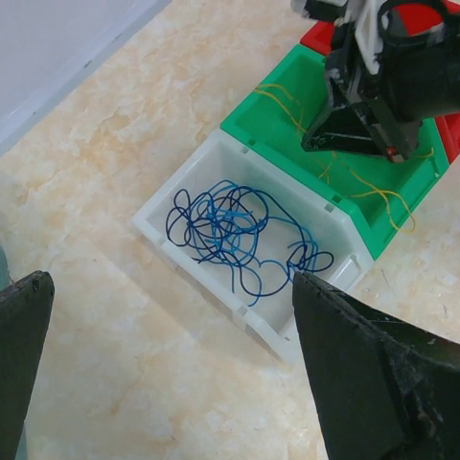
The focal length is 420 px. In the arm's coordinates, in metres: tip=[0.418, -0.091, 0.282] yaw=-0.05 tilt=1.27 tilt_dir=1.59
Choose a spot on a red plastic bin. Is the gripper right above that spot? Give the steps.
Red plastic bin: pixel (458, 125)
Going straight down, the gripper lands at: (229, 355)
Offset right in the image ~ 0.225 m
Offset up in the image ~ 0.199 m
Image right, in the arm's axes = (cos(yaw), sin(yaw)) = (cos(-0.05), sin(-0.05)) = (0.999, -0.050)
Image up, in the arm's axes = (-sin(yaw), cos(yaw)) = (0.050, 0.999)
Move = offset right * image right + offset up * image up = 0.225 * (0.999, -0.050) + 0.199 * (0.050, 0.999) = (0.235, 0.188) m
New position = tip + move = (0.418, -0.091) + (0.235, 0.188) = (0.653, 0.097) m
Length of the move = sqrt(0.235**2 + 0.188**2) = 0.301 m
Lined up (within 0.02 m)? 0.301 >= 0.02, so no
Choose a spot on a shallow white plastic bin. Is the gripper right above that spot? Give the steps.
Shallow white plastic bin: pixel (221, 160)
Going straight down, the gripper lands at: (229, 355)
Offset right in the image ~ 0.006 m
Offset up in the image ~ 0.172 m
Image right, in the arm's axes = (cos(yaw), sin(yaw)) = (cos(-0.05), sin(-0.05)) = (0.999, -0.050)
Image up, in the arm's axes = (-sin(yaw), cos(yaw)) = (0.050, 0.999)
Move = offset right * image right + offset up * image up = 0.006 * (0.999, -0.050) + 0.172 * (0.050, 0.999) = (0.015, 0.172) m
New position = tip + move = (0.418, -0.091) + (0.015, 0.172) = (0.433, 0.081) m
Length of the move = sqrt(0.015**2 + 0.172**2) = 0.173 m
Lined up (within 0.02 m)? 0.173 >= 0.02, so no
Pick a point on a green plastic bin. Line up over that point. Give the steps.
Green plastic bin: pixel (258, 124)
Going straight down, the gripper lands at: (229, 355)
Offset right in the image ~ 0.043 m
Offset up in the image ~ 0.219 m
Image right, in the arm's axes = (cos(yaw), sin(yaw)) = (cos(-0.05), sin(-0.05)) = (0.999, -0.050)
Image up, in the arm's axes = (-sin(yaw), cos(yaw)) = (0.050, 0.999)
Move = offset right * image right + offset up * image up = 0.043 * (0.999, -0.050) + 0.219 * (0.050, 0.999) = (0.054, 0.217) m
New position = tip + move = (0.418, -0.091) + (0.054, 0.217) = (0.472, 0.126) m
Length of the move = sqrt(0.054**2 + 0.217**2) = 0.224 m
Already lined up (within 0.02 m)? 0.224 >= 0.02, so no
